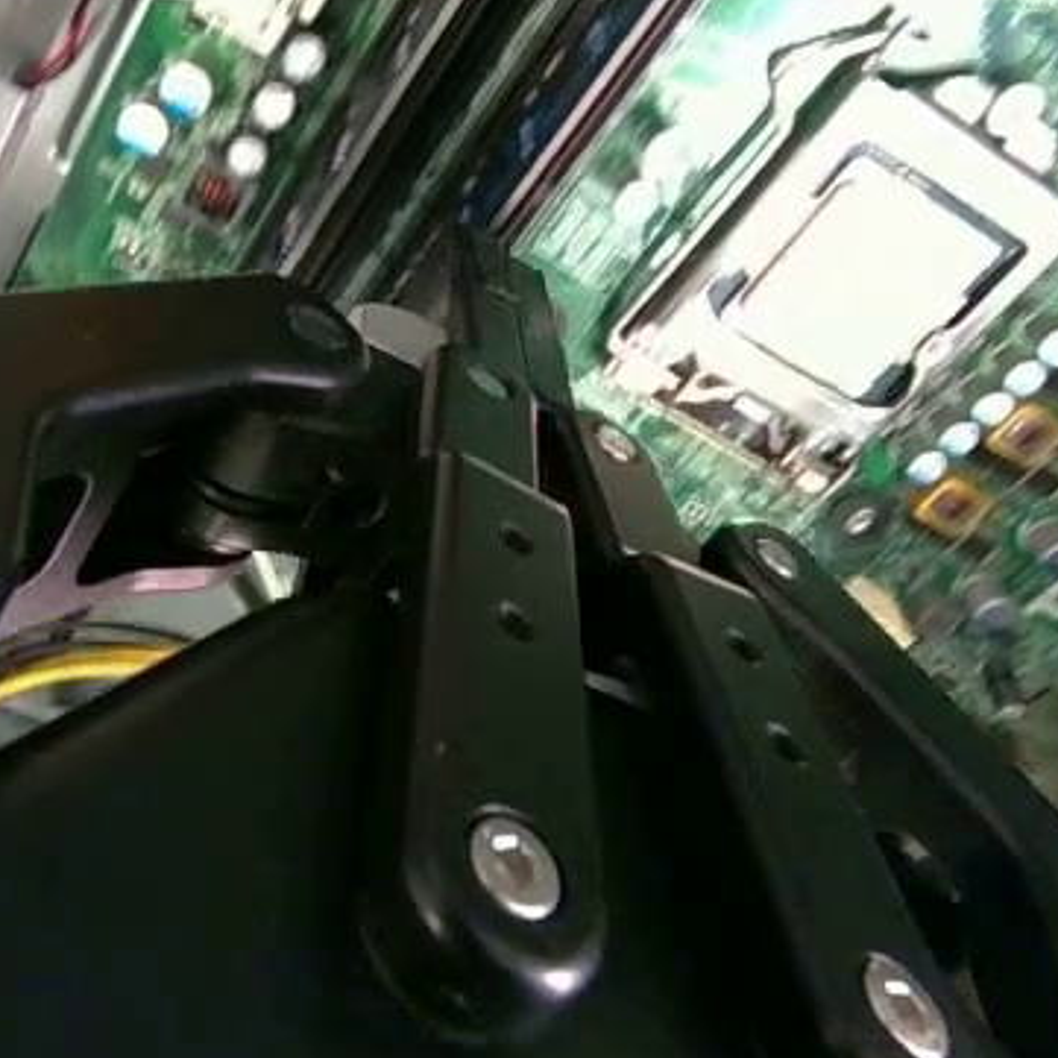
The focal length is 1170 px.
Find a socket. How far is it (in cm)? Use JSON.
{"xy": [857, 282], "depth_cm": 18.7}
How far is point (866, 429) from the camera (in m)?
0.20
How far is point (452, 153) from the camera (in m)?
0.18
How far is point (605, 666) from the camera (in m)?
0.10
